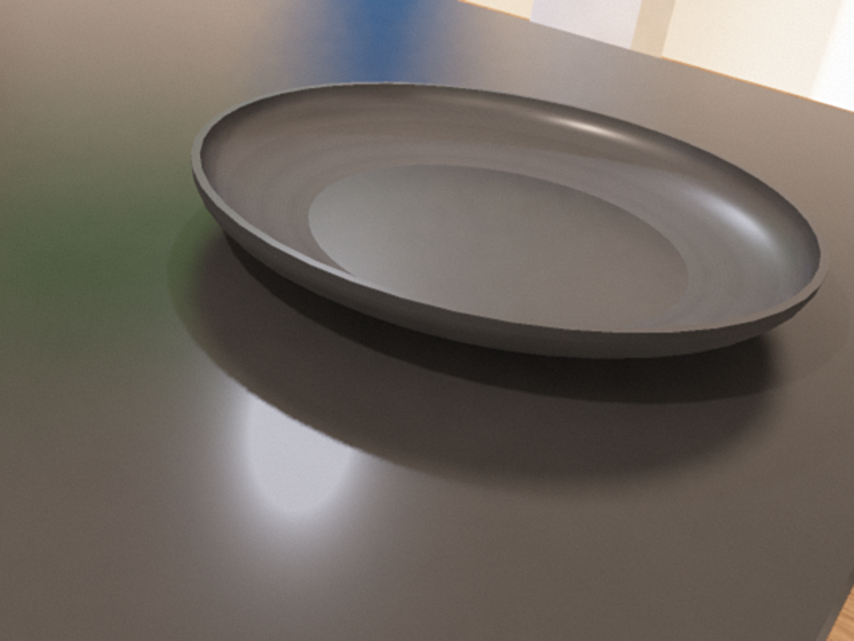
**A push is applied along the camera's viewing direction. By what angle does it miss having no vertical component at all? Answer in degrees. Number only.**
29

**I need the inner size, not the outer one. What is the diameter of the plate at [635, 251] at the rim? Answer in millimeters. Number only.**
263

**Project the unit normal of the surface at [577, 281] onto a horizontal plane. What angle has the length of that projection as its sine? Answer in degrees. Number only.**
0

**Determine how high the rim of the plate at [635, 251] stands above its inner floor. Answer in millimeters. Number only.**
29

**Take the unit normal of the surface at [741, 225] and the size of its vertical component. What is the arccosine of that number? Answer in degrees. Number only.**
27

